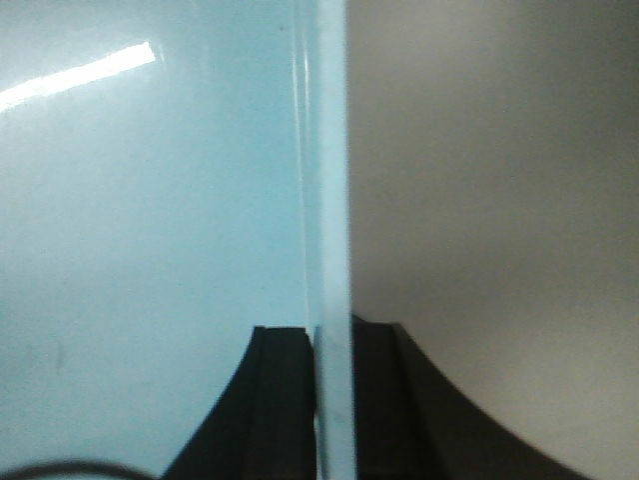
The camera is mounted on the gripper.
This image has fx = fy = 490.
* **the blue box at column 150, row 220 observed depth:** 0.19 metres
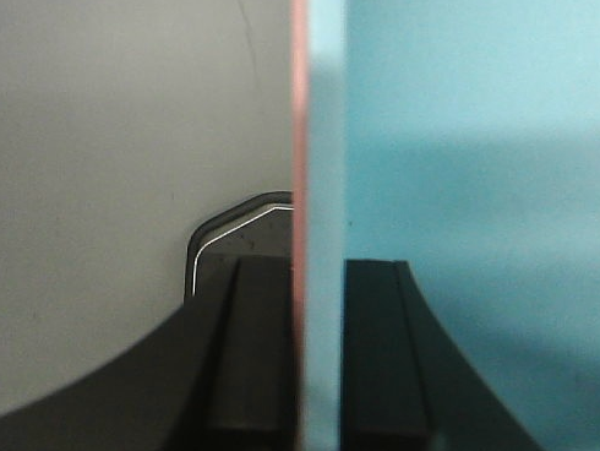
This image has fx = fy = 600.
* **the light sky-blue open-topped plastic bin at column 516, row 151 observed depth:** 0.16 metres
